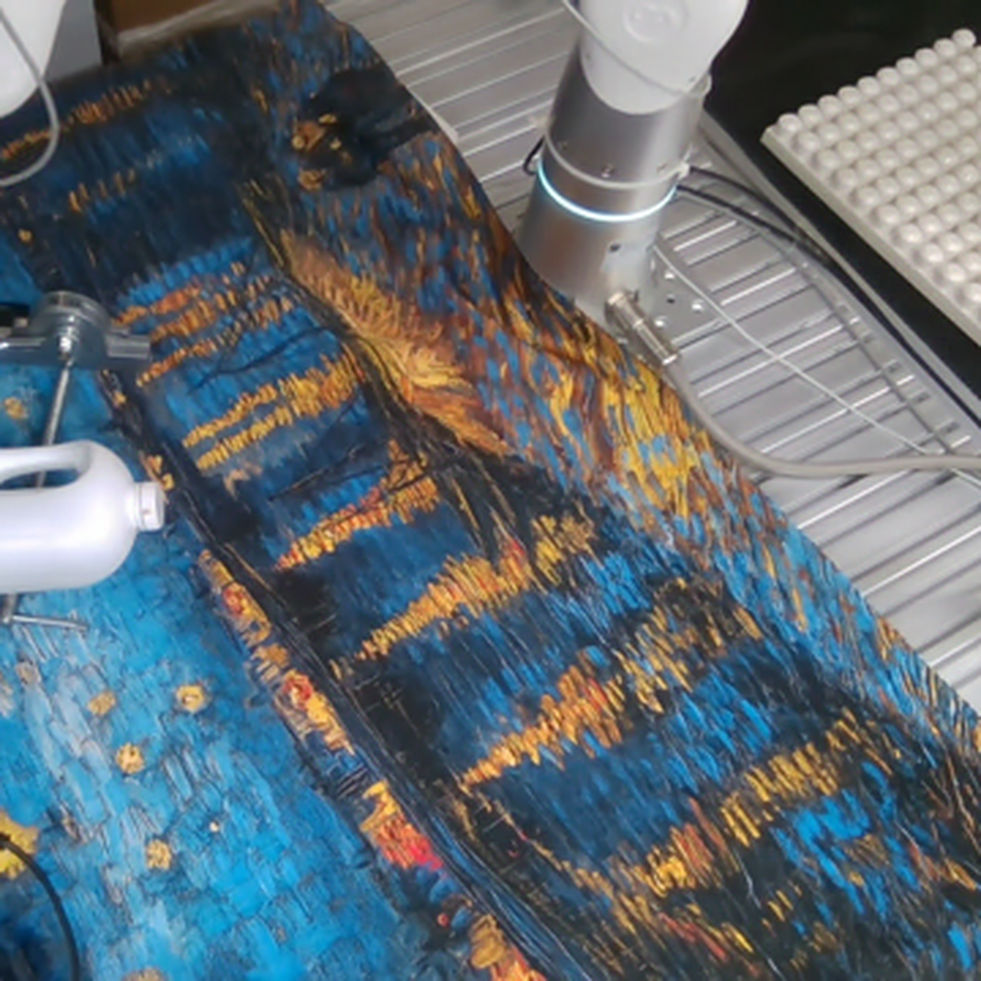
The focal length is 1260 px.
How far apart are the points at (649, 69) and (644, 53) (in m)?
0.016
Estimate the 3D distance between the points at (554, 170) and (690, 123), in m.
0.123
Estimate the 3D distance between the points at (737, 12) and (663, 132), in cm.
12.7
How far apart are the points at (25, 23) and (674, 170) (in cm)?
55.7
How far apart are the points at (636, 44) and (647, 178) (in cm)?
14.5
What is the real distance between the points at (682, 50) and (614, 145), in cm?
11.1
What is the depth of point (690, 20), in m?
0.911
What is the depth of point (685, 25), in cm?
91.6
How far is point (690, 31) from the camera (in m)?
0.919
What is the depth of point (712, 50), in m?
0.933
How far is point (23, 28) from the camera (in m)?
0.831
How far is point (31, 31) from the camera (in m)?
0.838
